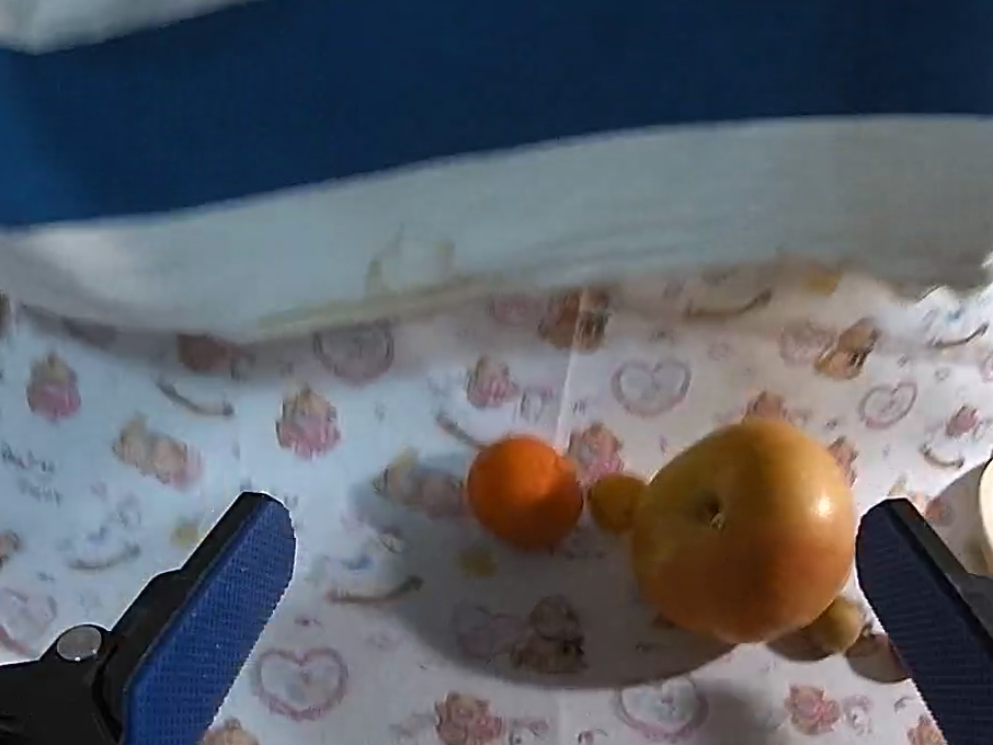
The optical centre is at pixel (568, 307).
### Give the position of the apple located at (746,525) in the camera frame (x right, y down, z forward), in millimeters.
(59, 73, 209)

